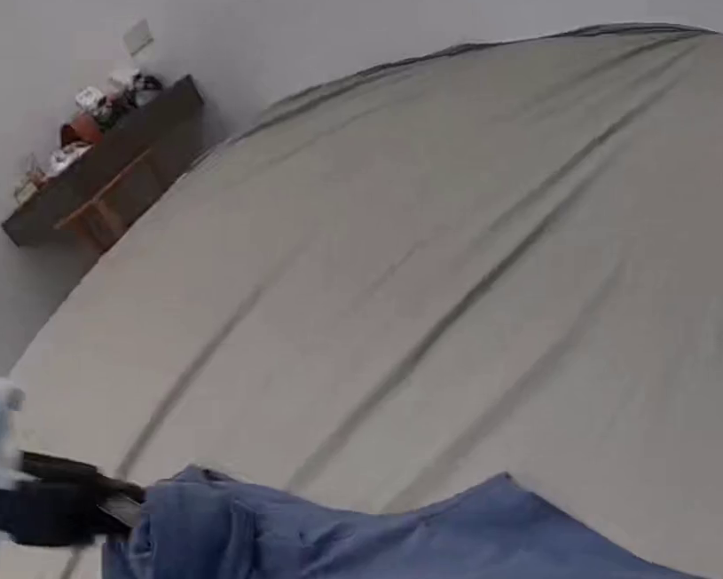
Give the range difference of the spot at pixel 491,46 relative to the spot at pixel 166,235.
(1) 177 millimetres
(2) 120 millimetres
(1)
What's the depth of the spot at pixel 318,488 in this frame?
(1) 563 millimetres
(2) 365 millimetres
(2)
What is the distance between the camera and the spot at pixel 272,276?
(1) 666 millimetres
(2) 1344 millimetres
(3) 5464 millimetres
(4) 2710 millimetres
(1)
How far is it from the spot at pixel 631,351 over to the spot at pixel 318,488?
(1) 2054 millimetres
(2) 256 millimetres
(3) 1025 millimetres
(4) 512 millimetres
(2)
Does the camera see the spot at pixel 295,423 from a shorter distance than the spot at pixel 688,475?
(1) Yes
(2) No
(2)
The spot at pixel 631,351 is how far from the camera?
(1) 506 millimetres
(2) 134 millimetres
(3) 208 millimetres
(4) 324 millimetres
(4)
